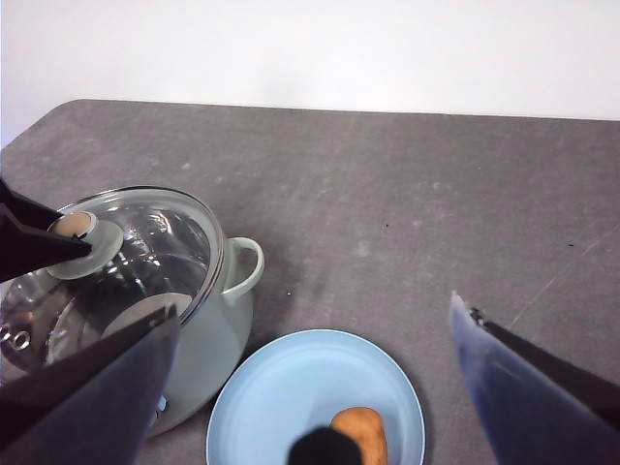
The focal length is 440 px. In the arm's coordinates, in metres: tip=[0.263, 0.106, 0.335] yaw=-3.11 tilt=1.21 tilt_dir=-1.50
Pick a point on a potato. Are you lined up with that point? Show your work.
Potato: pixel (360, 433)
Where the gripper would land, going straight down: below the picture
Gap right in the picture ≈ 0.013 m
Gap up in the picture ≈ 0.077 m
Picture right, in the arm's axes = (cos(yaw), sin(yaw)) = (cos(-3.11), sin(-3.11)) = (-1.000, -0.032)
Picture up, in the arm's axes = (-sin(yaw), cos(yaw)) = (0.032, -1.000)
Move = gap right · picture right + gap up · picture up = 0.013 · (-1.000, -0.032) + 0.077 · (0.032, -1.000) = (-0.011, -0.077) m
New position = tip + move = (0.263, 0.106) + (-0.011, -0.077) = (0.252, 0.029) m
Length of the move = √((-0.011)² + (-0.077)²) = 0.078 m
Lined up (within 0.02 m)? 0.078 ≥ 0.02, so no
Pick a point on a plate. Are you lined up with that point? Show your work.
Plate: pixel (291, 387)
Where the gripper would land, going straight down: below the picture
Gap right in the picture ≈ -0.054 m
Gap up in the picture ≈ 0.148 m
Picture right, in the arm's axes = (cos(yaw), sin(yaw)) = (cos(-3.11), sin(-3.11)) = (-1.000, -0.032)
Picture up, in the arm's axes = (-sin(yaw), cos(yaw)) = (0.032, -1.000)
Move = gap right · picture right + gap up · picture up = -0.054 · (-1.000, -0.032) + 0.148 · (0.032, -1.000) = (0.059, -0.146) m
New position = tip + move = (0.263, 0.106) + (0.059, -0.146) = (0.322, -0.040) m
Length of the move = √(0.059² + (-0.146)²) = 0.157 m
Lined up (within 0.02 m)? 0.157 ≥ 0.02, so no
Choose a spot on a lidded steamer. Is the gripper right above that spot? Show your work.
Lidded steamer: pixel (218, 340)
Where the gripper would land, going straight down: below the picture
Gap right in the picture ≈ -0.115 m
Gap up in the picture ≈ 0.158 m
Picture right, in the arm's axes = (cos(yaw), sin(yaw)) = (cos(-3.11), sin(-3.11)) = (-1.000, -0.032)
Picture up, in the arm's axes = (-sin(yaw), cos(yaw)) = (0.032, -1.000)
Move = gap right · picture right + gap up · picture up = -0.115 · (-1.000, -0.032) + 0.158 · (0.032, -1.000) = (0.120, -0.154) m
New position = tip + move = (0.263, 0.106) + (0.120, -0.154) = (0.383, -0.048) m
Length of the move = √(0.120² + (-0.154)²) = 0.195 m
Lined up (within 0.02 m)? 0.195 ≥ 0.02, so no
